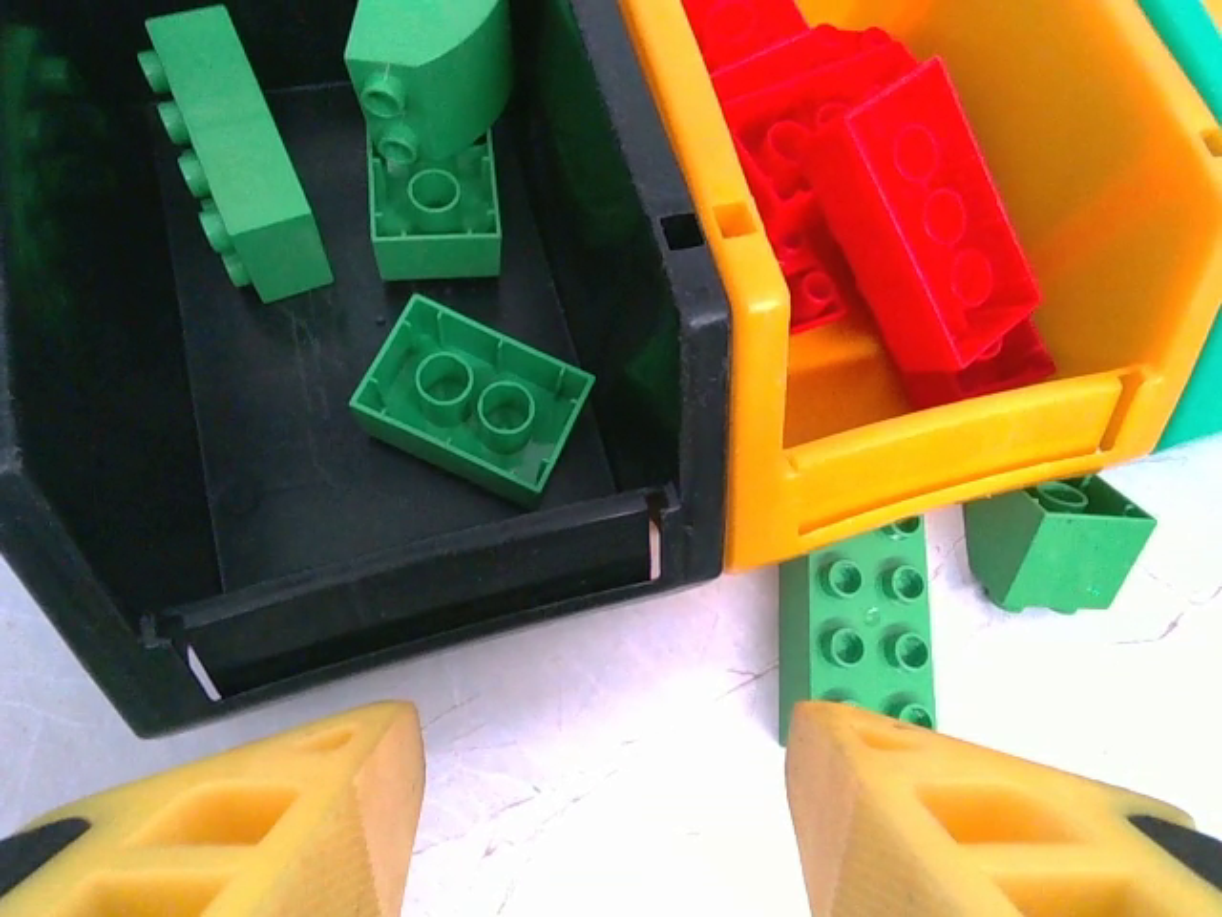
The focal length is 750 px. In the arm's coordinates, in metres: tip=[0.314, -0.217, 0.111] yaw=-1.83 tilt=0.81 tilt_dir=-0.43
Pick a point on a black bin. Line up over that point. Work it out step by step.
Black bin: pixel (442, 595)
Going straight down, the gripper lands at: (535, 738)
Gap right in the image ≈ -0.023 m
Gap up in the image ≈ 0.027 m
Image right, in the arm's axes = (cos(yaw), sin(yaw)) = (cos(-1.83), sin(-1.83)) = (-0.256, -0.967)
Image up, in the arm's axes = (-sin(yaw), cos(yaw)) = (0.967, -0.256)
Move = gap right × image right + gap up × image up = -0.023 × (-0.256, -0.967) + 0.027 × (0.967, -0.256) = (0.032, 0.015) m
Target = tip + move = (0.314, -0.217) + (0.032, 0.015) = (0.346, -0.202) m
Distance to move = √(0.032² + 0.015²) = 0.035 m
Lined up before moving (within 0.02 m)? 0.035 ≥ 0.02, so no
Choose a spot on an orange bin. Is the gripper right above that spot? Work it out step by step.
Orange bin: pixel (955, 449)
Going straight down, the gripper lands at: (535, 738)
Gap right in the image ≈ 0.089 m
Gap up in the image ≈ 0.061 m
Image right, in the arm's axes = (cos(yaw), sin(yaw)) = (cos(-1.83), sin(-1.83)) = (-0.256, -0.967)
Image up, in the arm's axes = (-sin(yaw), cos(yaw)) = (0.967, -0.256)
Move = gap right × image right + gap up × image up = 0.089 × (-0.256, -0.967) + 0.061 × (0.967, -0.256) = (0.036, -0.102) m
Target = tip + move = (0.314, -0.217) + (0.036, -0.102) = (0.350, -0.319) m
Distance to move = √(0.036² + (-0.102)²) = 0.108 m
Lined up (within 0.02 m)? 0.108 ≥ 0.02, so no
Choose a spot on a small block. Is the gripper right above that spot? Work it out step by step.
Small block: pixel (1060, 541)
Going straight down, the gripper lands at: (535, 738)
Gap right in the image ≈ 0.127 m
Gap up in the image ≈ 0.045 m
Image right, in the arm's axes = (cos(yaw), sin(yaw)) = (cos(-1.83), sin(-1.83)) = (-0.256, -0.967)
Image up, in the arm's axes = (-sin(yaw), cos(yaw)) = (0.967, -0.256)
Move = gap right × image right + gap up × image up = 0.127 × (-0.256, -0.967) + 0.045 × (0.967, -0.256) = (0.011, -0.134) m
Target = tip + move = (0.314, -0.217) + (0.011, -0.134) = (0.325, -0.351) m
Distance to move = √(0.011² + (-0.134)²) = 0.134 m
Lined up (within 0.02 m)? 0.134 ≥ 0.02, so no
